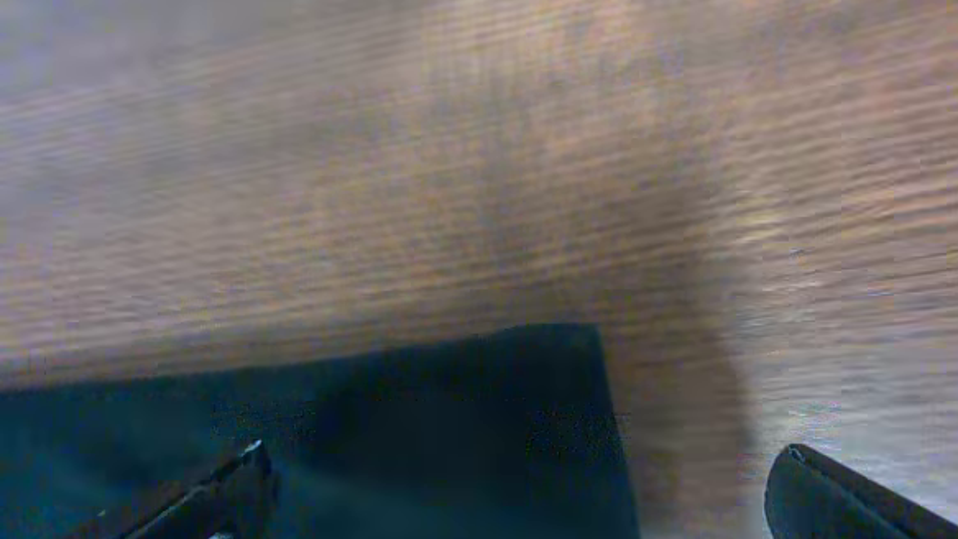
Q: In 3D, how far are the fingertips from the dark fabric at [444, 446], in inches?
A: The fingertips are 1.0 in from the dark fabric at [444, 446].
